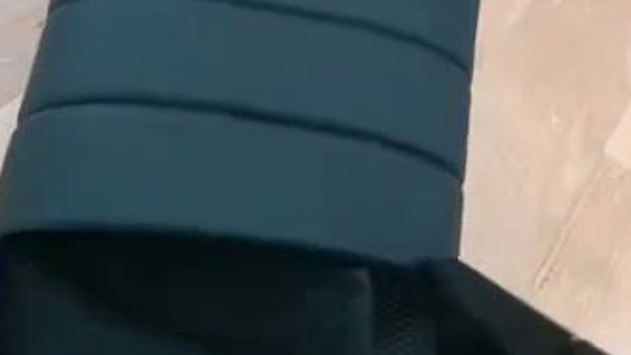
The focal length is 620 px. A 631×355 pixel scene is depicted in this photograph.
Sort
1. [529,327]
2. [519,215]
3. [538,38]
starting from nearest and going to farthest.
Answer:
1. [529,327]
2. [519,215]
3. [538,38]

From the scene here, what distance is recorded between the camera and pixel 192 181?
0.303 feet

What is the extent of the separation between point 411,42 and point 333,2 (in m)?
0.015

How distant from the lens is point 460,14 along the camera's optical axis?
0.375 feet

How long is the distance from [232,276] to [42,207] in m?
0.030

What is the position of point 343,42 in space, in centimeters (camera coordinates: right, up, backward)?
(0.5, 2.3, -10.4)

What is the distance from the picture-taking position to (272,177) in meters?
0.095

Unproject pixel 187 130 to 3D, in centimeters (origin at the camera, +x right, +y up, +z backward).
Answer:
(-2.0, 0.7, -9.5)

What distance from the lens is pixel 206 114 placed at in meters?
0.096

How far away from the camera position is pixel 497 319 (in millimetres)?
79

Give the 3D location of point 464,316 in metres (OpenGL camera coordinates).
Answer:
(0.020, -0.018, -0.081)

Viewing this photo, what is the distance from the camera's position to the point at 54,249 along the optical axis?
0.097 m

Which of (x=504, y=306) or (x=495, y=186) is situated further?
(x=495, y=186)

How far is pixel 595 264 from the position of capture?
0.558ft

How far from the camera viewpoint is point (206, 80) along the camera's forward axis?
0.098m

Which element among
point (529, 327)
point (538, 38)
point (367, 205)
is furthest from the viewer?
point (538, 38)

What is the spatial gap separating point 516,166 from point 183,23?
116mm

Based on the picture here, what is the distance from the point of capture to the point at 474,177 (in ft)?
0.577

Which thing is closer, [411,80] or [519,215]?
[411,80]

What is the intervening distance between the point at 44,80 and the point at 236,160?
0.114 feet

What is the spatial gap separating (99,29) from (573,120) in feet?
0.493

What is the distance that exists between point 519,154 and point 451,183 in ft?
0.287

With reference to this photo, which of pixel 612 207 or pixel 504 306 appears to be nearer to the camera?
pixel 504 306
